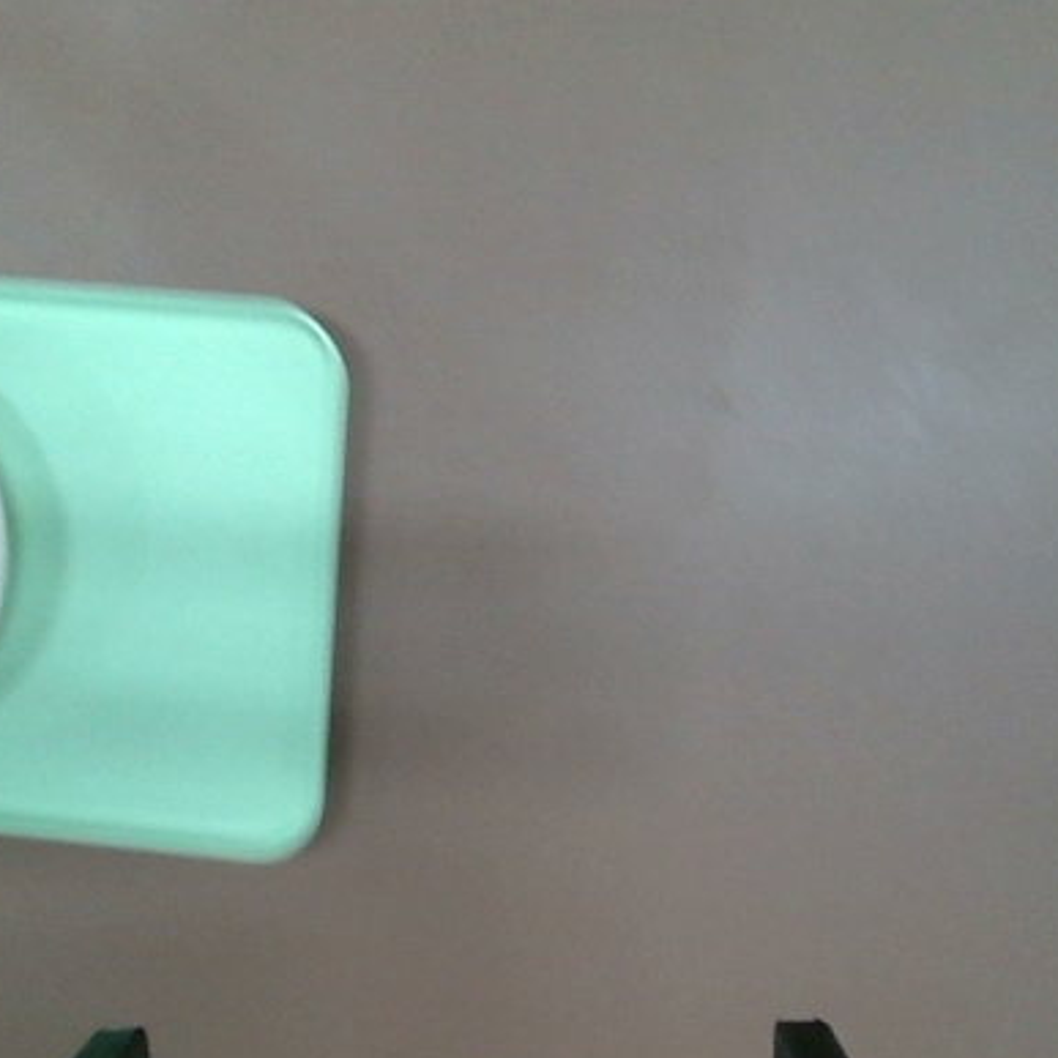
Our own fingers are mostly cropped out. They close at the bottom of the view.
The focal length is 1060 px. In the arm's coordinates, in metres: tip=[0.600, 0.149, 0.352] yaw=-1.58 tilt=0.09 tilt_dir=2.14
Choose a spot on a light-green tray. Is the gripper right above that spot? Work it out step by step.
Light-green tray: pixel (140, 706)
Spot straight below the gripper: (562, 658)
Error right in the picture ~ -0.208 m
Error up in the picture ~ -0.023 m
Picture right, in the arm's axes = (cos(yaw), sin(yaw)) = (cos(-1.58), sin(-1.58)) = (-0.009, -1.000)
Picture up, in the arm's axes = (-sin(yaw), cos(yaw)) = (1.000, -0.009)
Move = error right * picture right + error up * picture up = -0.208 * (-0.009, -1.000) + (-0.023) * (1.000, -0.009) = (-0.021, 0.208) m
Target = tip + move = (0.600, 0.149) + (-0.021, 0.208) = (0.579, 0.357) m
Distance to move = sqrt((-0.021)**2 + 0.208**2) = 0.209 m
Lined up (within 0.02 m)? 0.209 >= 0.02, so no
